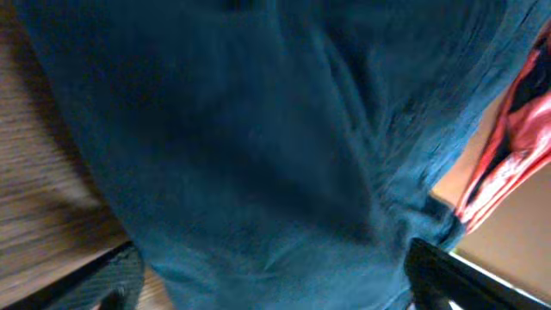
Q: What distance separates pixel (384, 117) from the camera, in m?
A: Close to 0.136 meters.
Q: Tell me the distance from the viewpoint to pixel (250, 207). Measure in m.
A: Close to 0.108 meters.
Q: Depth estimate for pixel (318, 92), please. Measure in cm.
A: I'd say 10.6 centimeters.
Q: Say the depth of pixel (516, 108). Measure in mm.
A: Approximately 470 millimeters.
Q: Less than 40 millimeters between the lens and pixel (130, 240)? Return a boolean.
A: False
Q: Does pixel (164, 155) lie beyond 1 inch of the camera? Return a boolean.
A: True
